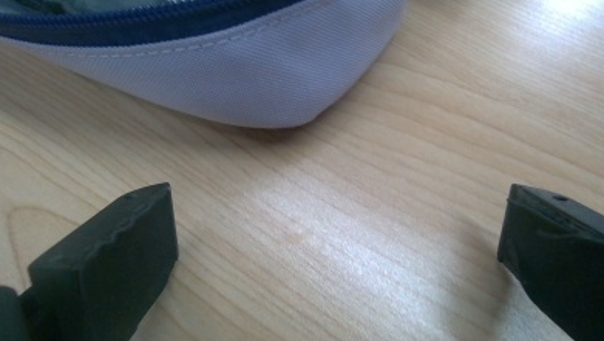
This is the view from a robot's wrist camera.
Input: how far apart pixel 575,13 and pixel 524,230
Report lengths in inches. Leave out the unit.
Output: 5.2
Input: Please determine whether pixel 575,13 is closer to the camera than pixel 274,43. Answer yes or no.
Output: No.
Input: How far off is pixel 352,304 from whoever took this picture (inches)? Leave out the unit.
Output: 3.5
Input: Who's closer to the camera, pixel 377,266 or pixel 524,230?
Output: pixel 524,230
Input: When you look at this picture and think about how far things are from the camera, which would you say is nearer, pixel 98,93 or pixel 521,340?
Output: pixel 521,340
